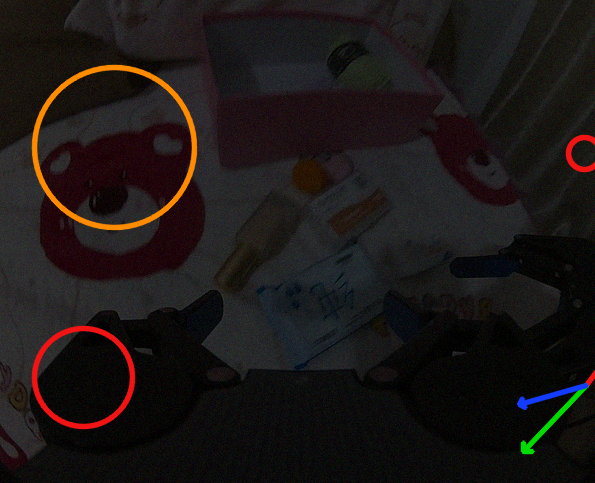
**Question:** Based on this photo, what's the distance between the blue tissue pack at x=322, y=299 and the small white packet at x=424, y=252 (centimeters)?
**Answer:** approximately 13.0 cm

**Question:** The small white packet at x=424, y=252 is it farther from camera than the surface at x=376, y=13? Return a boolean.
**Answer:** false

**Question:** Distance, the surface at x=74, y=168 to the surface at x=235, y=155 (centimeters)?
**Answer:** approximately 22.2 cm

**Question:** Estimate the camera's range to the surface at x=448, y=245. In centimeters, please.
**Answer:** approximately 31.9 cm

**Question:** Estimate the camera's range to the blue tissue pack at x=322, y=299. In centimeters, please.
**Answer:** approximately 25.3 cm

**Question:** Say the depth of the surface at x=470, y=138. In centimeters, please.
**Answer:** approximately 42.3 cm

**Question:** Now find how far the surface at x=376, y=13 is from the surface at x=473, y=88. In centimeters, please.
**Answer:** approximately 73.5 cm

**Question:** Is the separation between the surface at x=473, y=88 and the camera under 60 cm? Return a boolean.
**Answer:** false

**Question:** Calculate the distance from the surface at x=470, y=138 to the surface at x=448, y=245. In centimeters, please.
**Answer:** approximately 25.1 cm

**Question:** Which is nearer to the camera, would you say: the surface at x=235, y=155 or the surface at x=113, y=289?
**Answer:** the surface at x=113, y=289

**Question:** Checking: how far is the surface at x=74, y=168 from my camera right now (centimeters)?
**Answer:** approximately 26.4 cm

